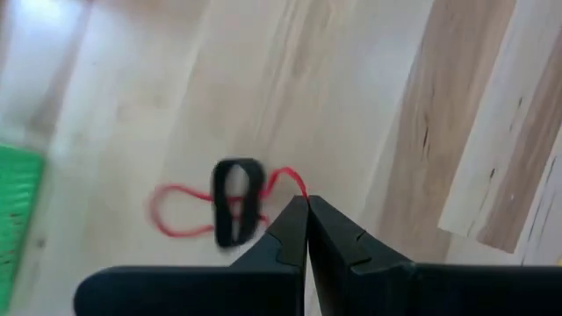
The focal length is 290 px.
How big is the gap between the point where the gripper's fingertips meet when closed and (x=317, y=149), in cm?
7.3

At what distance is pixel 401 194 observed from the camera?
16.9 centimetres

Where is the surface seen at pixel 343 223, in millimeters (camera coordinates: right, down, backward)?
(17, 18, -80)

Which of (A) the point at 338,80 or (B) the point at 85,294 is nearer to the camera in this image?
(B) the point at 85,294

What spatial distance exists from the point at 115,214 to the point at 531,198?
0.26m

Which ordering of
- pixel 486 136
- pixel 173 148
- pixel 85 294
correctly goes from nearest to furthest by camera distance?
1. pixel 85 294
2. pixel 486 136
3. pixel 173 148

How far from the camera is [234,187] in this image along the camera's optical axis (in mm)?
180

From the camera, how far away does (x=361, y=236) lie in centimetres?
7.2

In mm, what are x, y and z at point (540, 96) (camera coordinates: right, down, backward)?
(146, -36, -159)

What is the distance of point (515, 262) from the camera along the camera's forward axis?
0.16 meters

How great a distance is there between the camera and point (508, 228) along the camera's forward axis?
0.528ft

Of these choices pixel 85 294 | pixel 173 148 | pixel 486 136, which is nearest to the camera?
pixel 85 294

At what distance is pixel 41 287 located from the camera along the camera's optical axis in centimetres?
20.2

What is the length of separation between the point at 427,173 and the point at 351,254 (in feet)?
0.42

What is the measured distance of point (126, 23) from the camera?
0.20 meters

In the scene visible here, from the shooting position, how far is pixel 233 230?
179 millimetres

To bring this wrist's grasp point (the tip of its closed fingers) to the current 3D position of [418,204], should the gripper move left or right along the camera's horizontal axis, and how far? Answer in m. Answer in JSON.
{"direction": "right", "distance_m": 0.070}

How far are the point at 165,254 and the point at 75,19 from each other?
0.584 feet

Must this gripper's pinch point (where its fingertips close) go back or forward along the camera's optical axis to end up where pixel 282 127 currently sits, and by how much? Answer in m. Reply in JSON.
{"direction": "forward", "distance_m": 0.070}

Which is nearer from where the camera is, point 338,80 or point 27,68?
point 338,80

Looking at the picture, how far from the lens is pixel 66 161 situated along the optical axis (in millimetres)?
201

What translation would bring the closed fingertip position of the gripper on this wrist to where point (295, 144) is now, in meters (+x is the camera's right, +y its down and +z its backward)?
(-0.002, -0.029, -0.069)

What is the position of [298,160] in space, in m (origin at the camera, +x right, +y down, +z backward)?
(0.010, 0.000, -0.178)

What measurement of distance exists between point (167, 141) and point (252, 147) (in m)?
0.06

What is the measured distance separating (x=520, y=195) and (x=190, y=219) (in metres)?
0.20

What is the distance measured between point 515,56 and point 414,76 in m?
0.06
